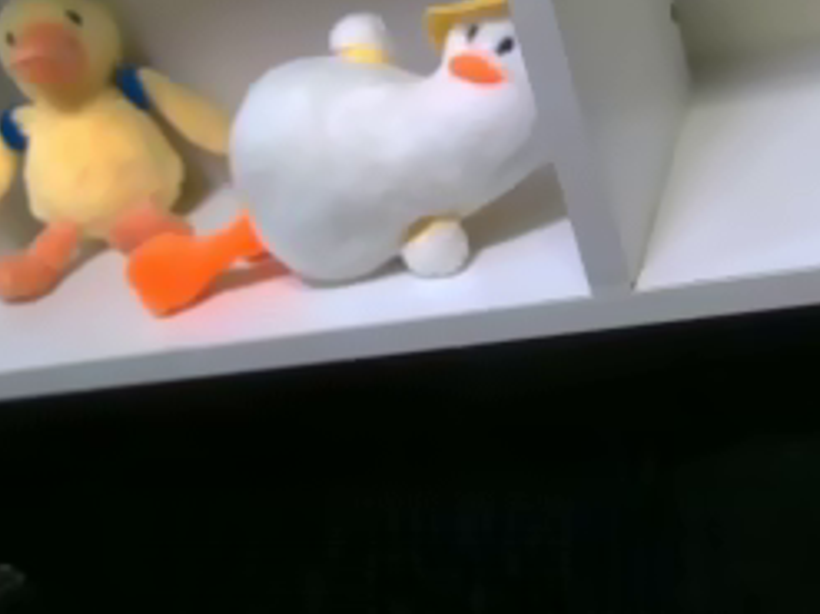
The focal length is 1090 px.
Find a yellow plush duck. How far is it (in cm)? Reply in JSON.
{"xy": [107, 167], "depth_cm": 45.7}
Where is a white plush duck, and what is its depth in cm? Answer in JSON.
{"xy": [380, 151], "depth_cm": 34.7}
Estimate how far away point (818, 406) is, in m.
0.392
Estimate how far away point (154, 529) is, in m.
0.439
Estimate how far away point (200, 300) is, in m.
0.398
